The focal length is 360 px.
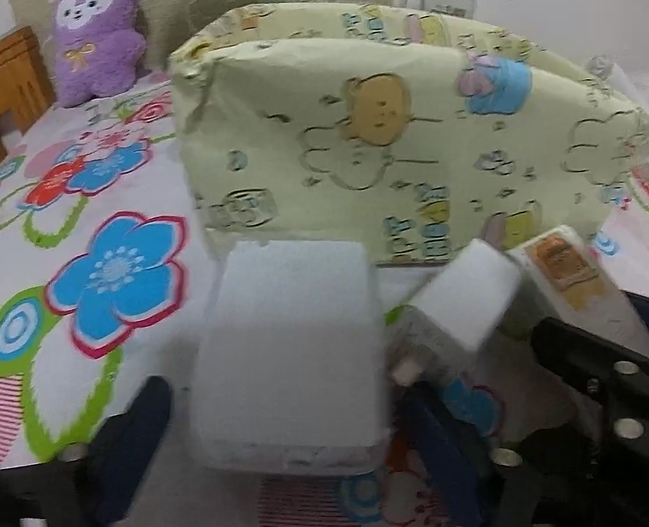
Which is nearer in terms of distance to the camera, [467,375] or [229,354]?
[229,354]

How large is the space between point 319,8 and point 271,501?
264 mm

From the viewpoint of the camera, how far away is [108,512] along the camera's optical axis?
0.052 m

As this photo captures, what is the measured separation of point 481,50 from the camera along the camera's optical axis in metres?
0.210

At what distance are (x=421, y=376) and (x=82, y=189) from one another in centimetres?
25.0

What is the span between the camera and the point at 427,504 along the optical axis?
94 millimetres

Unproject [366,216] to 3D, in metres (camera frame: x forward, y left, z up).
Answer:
(0.135, -0.016, 0.018)

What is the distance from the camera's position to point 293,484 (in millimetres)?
99

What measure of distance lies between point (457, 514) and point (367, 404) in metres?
0.040

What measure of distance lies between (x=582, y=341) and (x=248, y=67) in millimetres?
131

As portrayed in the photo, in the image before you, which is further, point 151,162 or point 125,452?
point 151,162

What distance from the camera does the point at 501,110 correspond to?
100 millimetres

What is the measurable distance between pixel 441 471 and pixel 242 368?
63 millimetres

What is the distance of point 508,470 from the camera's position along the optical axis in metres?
0.063

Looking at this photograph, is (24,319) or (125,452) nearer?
(125,452)

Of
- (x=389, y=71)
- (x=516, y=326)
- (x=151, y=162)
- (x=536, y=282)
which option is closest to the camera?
(x=389, y=71)

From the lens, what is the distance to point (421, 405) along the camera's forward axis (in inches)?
3.83

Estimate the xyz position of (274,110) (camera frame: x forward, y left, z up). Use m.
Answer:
(0.098, 0.014, 0.045)

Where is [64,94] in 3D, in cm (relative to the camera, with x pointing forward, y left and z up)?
(34.0, 33.7, 23.7)

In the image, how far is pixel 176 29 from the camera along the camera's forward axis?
410 mm

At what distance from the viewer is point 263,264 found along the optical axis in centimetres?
12.3

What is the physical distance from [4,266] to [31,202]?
0.240 feet

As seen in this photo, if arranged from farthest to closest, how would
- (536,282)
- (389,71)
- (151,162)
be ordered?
1. (151,162)
2. (536,282)
3. (389,71)
